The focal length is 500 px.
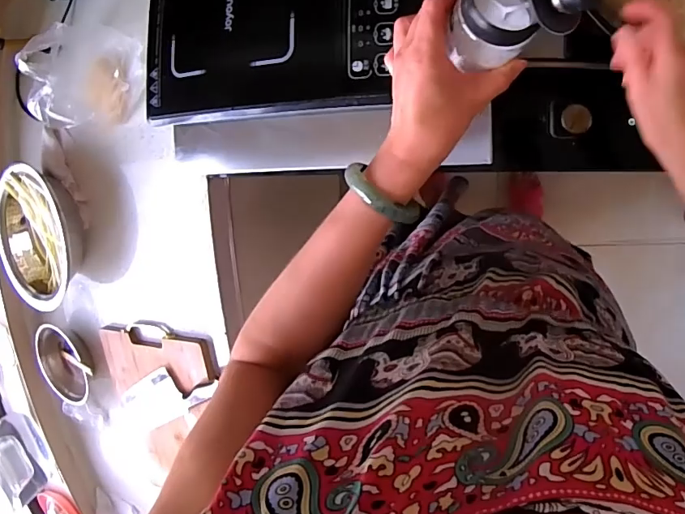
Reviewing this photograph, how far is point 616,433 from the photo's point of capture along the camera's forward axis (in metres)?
0.221

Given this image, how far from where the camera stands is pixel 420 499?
20.6 centimetres

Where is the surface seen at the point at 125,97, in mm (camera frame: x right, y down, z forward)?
(-381, -245, 756)

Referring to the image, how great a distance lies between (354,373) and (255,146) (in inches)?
14.74

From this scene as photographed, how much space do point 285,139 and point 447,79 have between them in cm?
29.5

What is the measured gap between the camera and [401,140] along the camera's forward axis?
0.360 meters

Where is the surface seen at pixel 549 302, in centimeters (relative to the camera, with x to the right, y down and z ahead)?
(18.4, 4.4, 42.2)

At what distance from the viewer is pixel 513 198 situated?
128.8cm

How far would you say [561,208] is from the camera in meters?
1.441

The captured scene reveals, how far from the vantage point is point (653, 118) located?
0.299 metres

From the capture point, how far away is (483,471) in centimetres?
22.1

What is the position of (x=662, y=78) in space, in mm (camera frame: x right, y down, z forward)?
(222, -127, 286)

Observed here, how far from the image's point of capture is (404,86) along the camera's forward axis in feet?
1.165

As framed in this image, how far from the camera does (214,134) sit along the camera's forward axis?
60.9 centimetres
